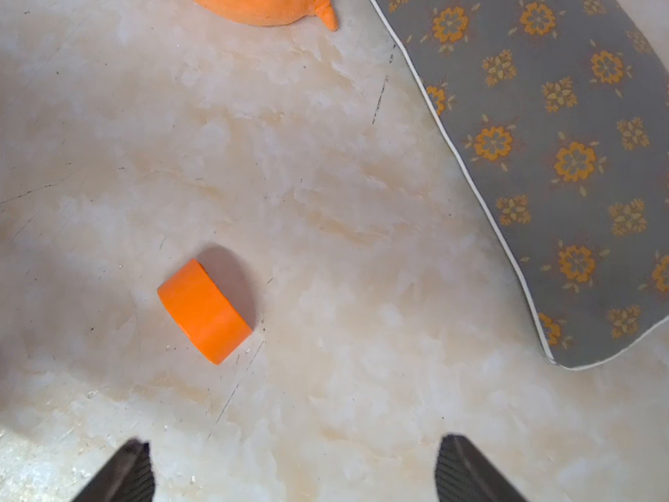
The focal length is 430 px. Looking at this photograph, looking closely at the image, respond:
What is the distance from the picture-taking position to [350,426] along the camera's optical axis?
0.968 ft

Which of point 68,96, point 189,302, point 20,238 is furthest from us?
point 68,96

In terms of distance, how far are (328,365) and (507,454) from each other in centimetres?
13.2

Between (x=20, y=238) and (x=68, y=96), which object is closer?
(x=20, y=238)

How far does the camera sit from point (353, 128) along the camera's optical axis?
1.103 ft

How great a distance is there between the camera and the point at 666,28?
0.398 metres

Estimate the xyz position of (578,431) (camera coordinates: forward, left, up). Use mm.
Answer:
(319, -165, -115)

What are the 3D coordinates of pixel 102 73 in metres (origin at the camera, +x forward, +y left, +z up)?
(0.313, 0.184, 0.130)

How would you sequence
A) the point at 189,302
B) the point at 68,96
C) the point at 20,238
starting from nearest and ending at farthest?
the point at 189,302
the point at 20,238
the point at 68,96

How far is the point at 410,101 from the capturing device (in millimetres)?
348

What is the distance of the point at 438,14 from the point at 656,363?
0.926ft

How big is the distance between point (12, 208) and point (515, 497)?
0.341m

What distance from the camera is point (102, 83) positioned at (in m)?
0.312

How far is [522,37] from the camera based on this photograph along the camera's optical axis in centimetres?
30.3

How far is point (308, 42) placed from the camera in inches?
13.58

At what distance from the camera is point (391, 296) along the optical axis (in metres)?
0.316

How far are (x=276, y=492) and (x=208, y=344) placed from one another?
10.1 cm

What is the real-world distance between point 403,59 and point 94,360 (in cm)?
31.7

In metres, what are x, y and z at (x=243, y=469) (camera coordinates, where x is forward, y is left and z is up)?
(0.279, 0.061, -0.132)

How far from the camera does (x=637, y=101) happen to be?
11.87 inches

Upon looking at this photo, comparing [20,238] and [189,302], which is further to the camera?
[20,238]

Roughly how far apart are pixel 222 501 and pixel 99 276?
0.162 m

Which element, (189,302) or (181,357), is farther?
(181,357)
